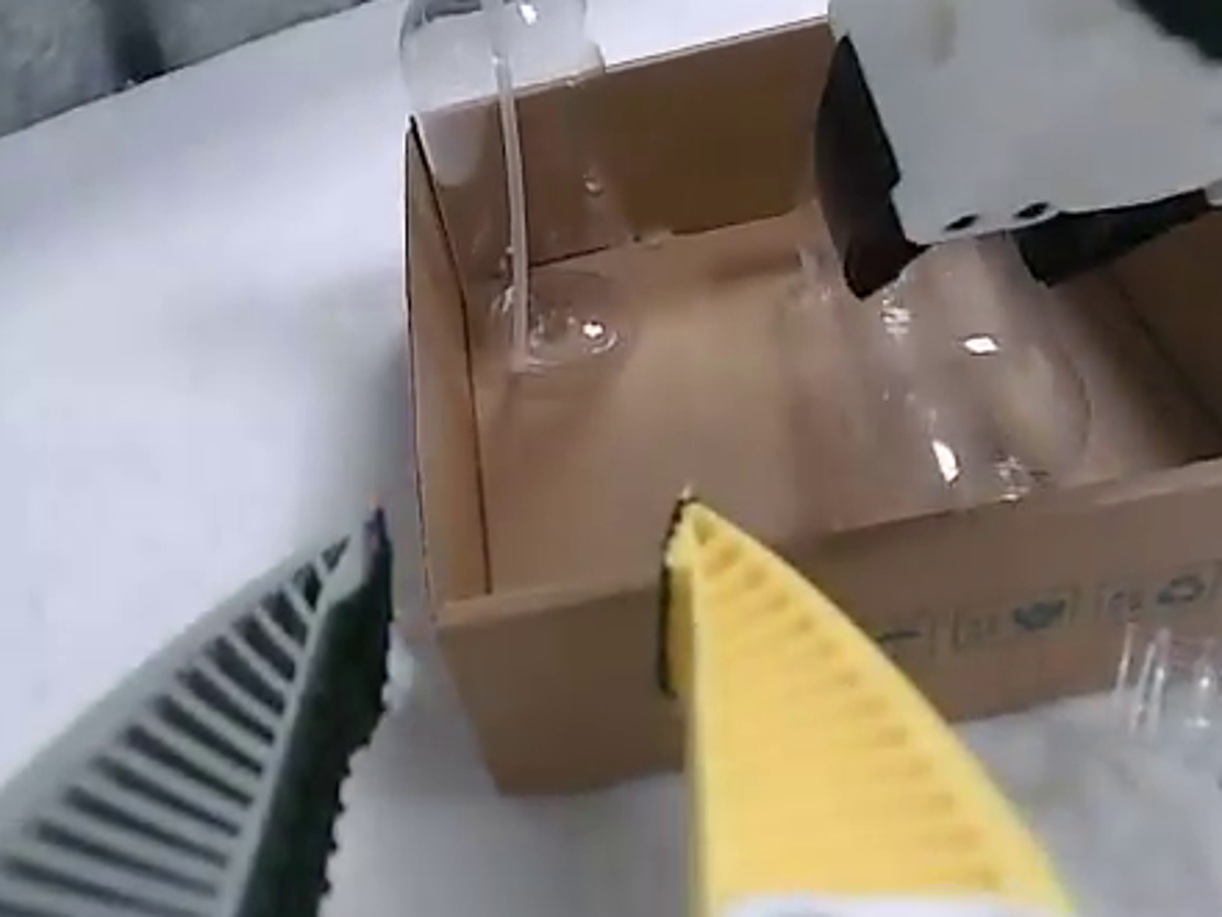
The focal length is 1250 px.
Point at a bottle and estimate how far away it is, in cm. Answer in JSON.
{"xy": [492, 26], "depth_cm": 25.2}
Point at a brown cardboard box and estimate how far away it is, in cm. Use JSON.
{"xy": [1209, 512], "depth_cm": 18.6}
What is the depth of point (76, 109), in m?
0.457
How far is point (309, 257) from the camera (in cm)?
36.2
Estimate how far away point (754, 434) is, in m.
0.276
